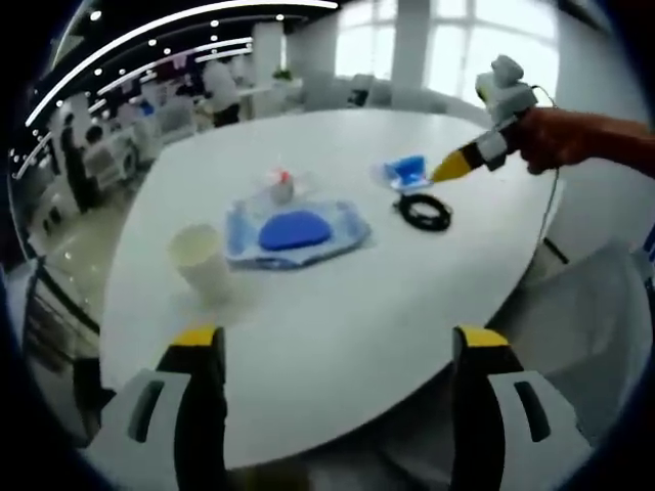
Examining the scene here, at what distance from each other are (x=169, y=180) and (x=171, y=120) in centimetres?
186.4

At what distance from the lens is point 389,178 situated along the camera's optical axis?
1.536 ft

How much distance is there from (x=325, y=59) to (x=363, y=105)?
2.759 m

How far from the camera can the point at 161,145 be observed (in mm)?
1540

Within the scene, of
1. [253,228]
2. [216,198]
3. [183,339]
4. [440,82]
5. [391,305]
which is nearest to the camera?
[183,339]

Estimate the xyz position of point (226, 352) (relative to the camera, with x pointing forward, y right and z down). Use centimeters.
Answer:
(19.5, -12.1, 12.4)

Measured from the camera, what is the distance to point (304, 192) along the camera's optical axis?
42.3 cm

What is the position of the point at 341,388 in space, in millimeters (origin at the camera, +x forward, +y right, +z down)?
(180, 5, 147)

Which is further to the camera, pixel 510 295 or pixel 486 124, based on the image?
pixel 486 124

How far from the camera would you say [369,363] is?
7.86 inches

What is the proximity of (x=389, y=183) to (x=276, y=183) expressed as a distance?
251 millimetres

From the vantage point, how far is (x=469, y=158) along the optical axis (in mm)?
187

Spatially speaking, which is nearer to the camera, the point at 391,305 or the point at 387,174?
the point at 391,305

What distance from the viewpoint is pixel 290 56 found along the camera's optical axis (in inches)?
147.02

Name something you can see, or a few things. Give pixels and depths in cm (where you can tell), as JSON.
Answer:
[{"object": "blue disc", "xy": [296, 230], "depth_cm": 32.2}, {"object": "coiled black cable", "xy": [425, 213]}, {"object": "pale cup", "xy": [200, 262], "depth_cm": 18.2}, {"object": "white table", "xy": [338, 297], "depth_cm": 25.9}, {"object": "blue packet", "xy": [403, 171], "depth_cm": 46.8}, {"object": "grey chair", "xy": [573, 338]}]

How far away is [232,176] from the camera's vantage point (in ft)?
1.554

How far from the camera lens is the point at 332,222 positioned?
0.347 metres

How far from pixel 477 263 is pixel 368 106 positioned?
7.494ft
